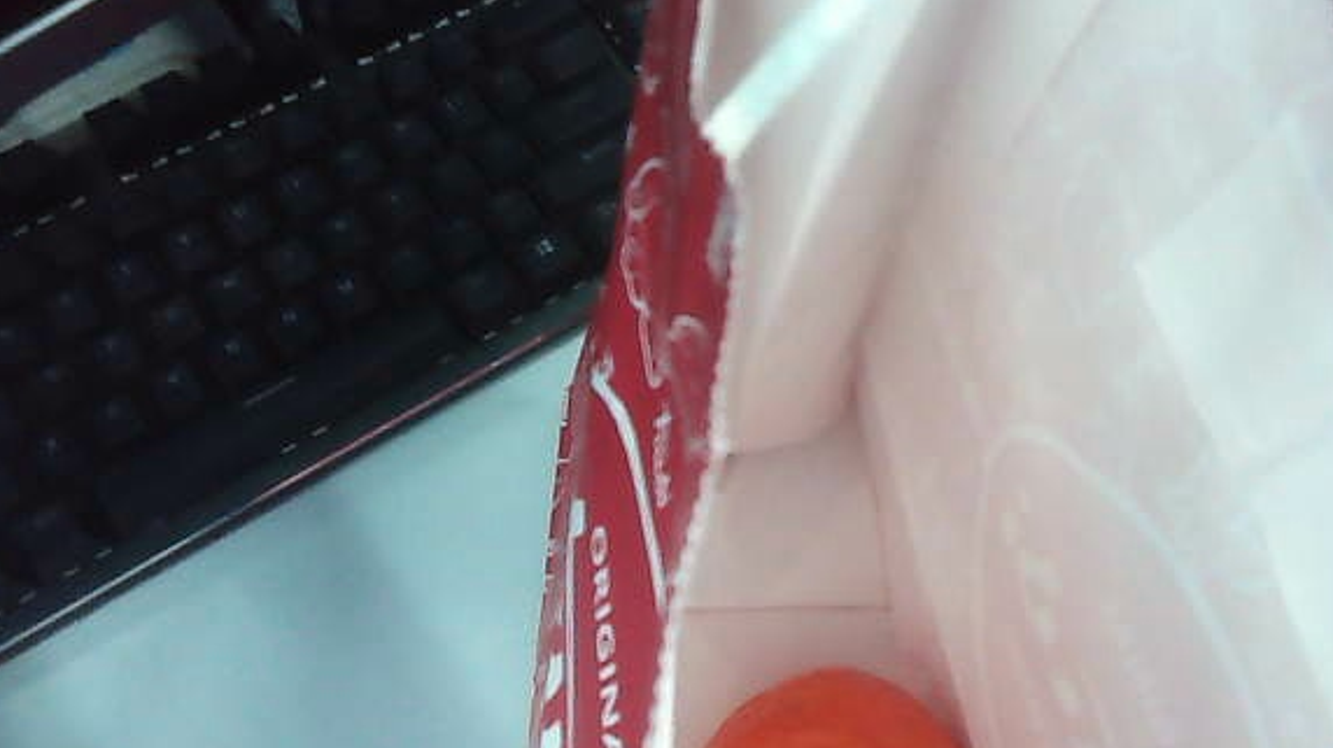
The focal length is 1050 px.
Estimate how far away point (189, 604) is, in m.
0.341
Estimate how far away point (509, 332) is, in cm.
35.4
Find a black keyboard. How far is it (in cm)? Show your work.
Location: (222, 306)
Endpoints: (194, 74), (398, 425)
Size in the image = sqrt((398 - 194)^2 + (425 - 74)^2) = 406 px
True size: about 13.8 cm
Depth = focal length * true size / size in the image = 1050 * 13.8 / 406 = 35.7 cm
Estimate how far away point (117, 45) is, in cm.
25.3
